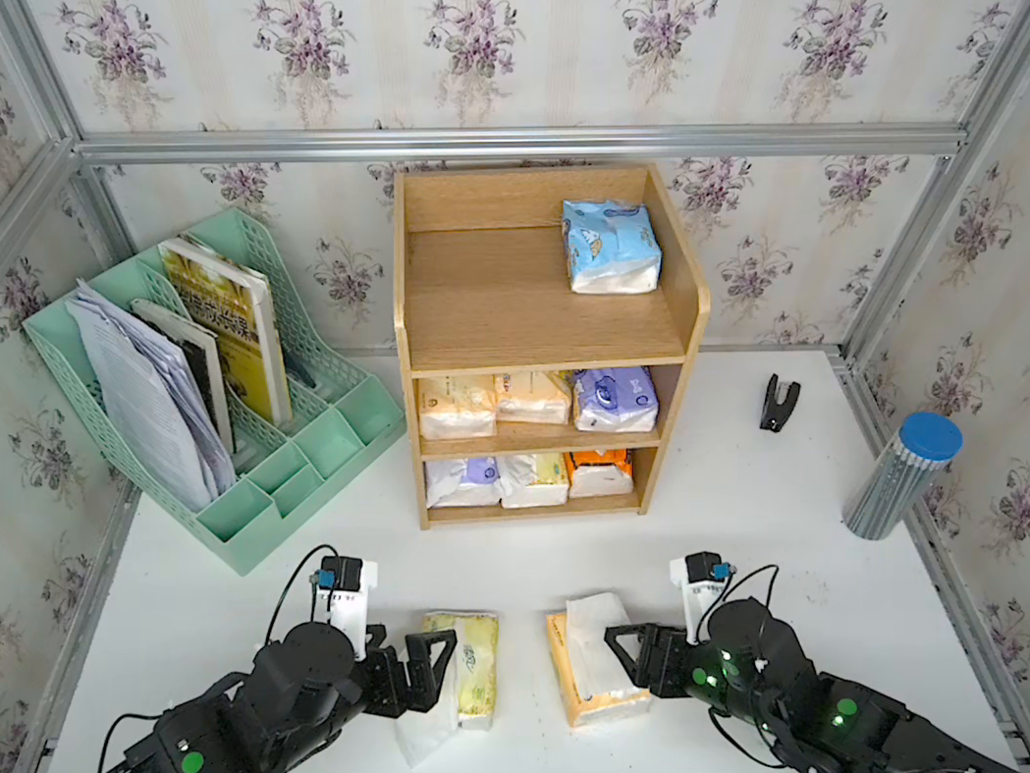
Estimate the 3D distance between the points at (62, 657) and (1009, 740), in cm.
118.3
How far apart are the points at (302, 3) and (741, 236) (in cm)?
69.7
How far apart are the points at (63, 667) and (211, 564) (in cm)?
22.1
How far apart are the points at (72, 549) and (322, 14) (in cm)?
77.4
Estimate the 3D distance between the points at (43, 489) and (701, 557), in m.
0.83
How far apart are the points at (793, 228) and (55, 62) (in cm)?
103.7
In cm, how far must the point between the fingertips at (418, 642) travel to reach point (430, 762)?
17.3
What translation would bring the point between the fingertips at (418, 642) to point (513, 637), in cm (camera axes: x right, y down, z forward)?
10.3, 4.0, 14.8
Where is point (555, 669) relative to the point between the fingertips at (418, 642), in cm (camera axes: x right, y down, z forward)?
15.3, 7.0, 12.1
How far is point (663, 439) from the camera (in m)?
0.89
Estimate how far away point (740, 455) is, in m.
1.11
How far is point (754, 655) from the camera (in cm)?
60.5
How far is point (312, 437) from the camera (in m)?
1.02
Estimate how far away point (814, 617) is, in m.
0.94
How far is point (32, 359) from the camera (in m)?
0.91
